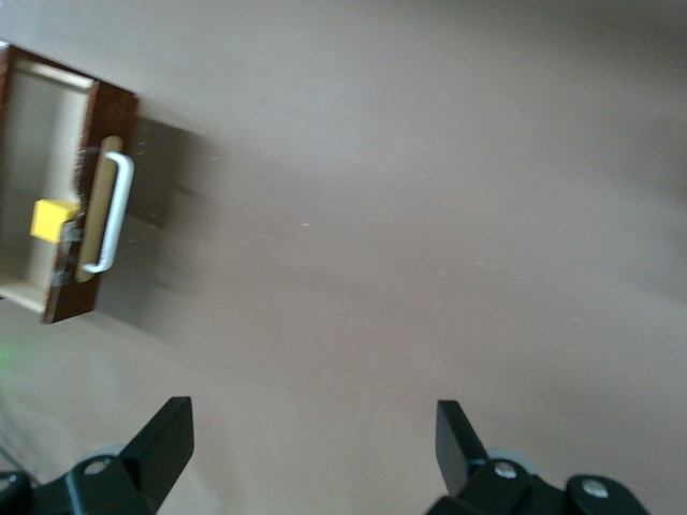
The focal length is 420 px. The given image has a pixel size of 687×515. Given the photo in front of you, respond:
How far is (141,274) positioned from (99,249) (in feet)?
0.485

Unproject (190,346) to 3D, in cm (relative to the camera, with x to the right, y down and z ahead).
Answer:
(-27.3, 15.2, 72.6)

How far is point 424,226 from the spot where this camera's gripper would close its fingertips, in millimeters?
474

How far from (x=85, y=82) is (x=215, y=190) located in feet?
0.746

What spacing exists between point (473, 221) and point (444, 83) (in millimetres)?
199

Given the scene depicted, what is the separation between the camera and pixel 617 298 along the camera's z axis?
557mm

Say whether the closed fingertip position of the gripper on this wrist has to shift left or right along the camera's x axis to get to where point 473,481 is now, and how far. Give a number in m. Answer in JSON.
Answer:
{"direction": "right", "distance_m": 0.042}

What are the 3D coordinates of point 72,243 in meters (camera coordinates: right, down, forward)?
(-0.362, -0.021, 0.545)

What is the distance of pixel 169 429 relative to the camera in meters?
0.129

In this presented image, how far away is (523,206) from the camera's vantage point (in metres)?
0.573

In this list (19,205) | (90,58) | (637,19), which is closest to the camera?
(637,19)

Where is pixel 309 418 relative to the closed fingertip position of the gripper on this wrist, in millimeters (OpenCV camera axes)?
(-50, 205, 522)

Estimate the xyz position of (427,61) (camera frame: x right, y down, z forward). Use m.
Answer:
(0.115, -0.279, 0.583)

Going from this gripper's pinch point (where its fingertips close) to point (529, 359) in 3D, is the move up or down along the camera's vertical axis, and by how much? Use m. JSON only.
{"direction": "down", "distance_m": 0.085}

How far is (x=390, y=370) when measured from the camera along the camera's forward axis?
2.112ft

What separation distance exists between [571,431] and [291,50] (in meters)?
0.696

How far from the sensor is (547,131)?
0.556 meters

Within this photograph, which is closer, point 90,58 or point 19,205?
point 19,205

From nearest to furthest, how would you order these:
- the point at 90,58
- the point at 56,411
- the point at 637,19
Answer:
the point at 637,19 < the point at 90,58 < the point at 56,411

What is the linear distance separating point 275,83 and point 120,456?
0.622m

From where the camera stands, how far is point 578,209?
1.828ft

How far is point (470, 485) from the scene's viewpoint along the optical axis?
0.101 metres

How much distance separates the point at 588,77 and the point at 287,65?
1.385ft

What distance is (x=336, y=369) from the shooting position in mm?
665

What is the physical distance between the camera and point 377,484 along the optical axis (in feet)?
2.194

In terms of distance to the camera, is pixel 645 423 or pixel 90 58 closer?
pixel 645 423

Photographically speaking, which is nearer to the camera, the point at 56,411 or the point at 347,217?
the point at 347,217
